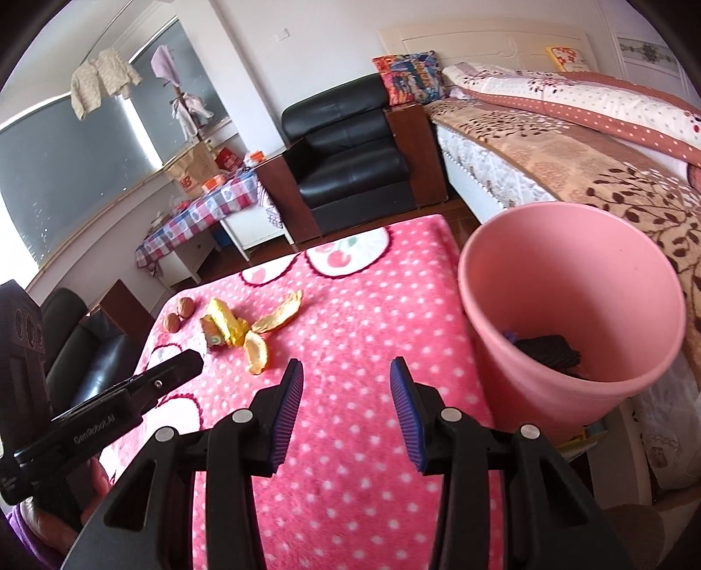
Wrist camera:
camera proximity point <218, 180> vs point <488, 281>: point <488, 281>
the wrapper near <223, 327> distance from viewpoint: 12.3 inches
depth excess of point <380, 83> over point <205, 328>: 37.8 inches
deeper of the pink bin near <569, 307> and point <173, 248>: point <173, 248>
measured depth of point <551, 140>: 15.1 inches
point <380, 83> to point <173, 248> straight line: 70.1 inches
